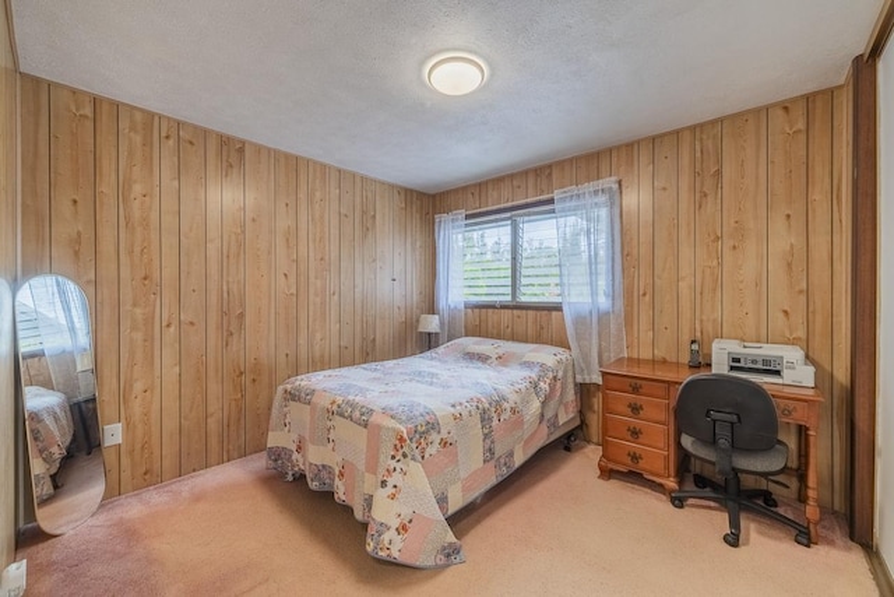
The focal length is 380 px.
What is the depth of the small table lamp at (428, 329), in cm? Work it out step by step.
Edges: (429, 313), (429, 349)
Actual size ≈ 37.1 cm
Size in the image = 349 - 313 = 36 px
Depth = focal length × actual size / size in the image = 380 × 37.1 / 36 = 391.6 cm
